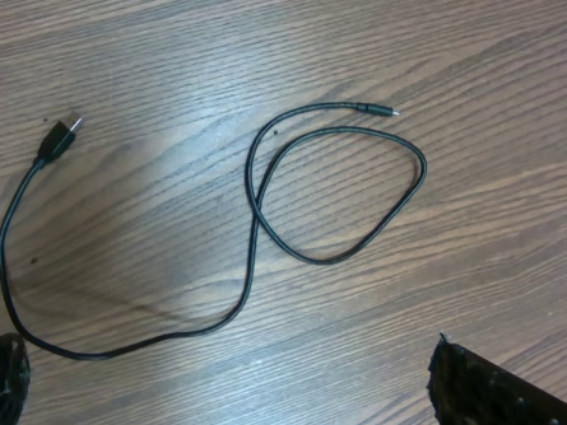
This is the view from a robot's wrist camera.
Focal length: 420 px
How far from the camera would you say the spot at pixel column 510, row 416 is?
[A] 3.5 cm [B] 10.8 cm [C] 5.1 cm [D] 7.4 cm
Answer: D
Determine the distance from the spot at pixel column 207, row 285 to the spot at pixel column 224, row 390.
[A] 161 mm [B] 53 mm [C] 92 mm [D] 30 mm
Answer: C
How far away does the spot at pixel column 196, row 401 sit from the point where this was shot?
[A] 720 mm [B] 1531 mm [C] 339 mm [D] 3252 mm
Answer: C
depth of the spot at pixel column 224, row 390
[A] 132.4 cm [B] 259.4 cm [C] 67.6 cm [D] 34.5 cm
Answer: D
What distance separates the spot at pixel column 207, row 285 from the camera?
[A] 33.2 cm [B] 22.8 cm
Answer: A
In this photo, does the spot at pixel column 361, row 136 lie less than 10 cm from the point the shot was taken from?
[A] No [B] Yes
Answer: A
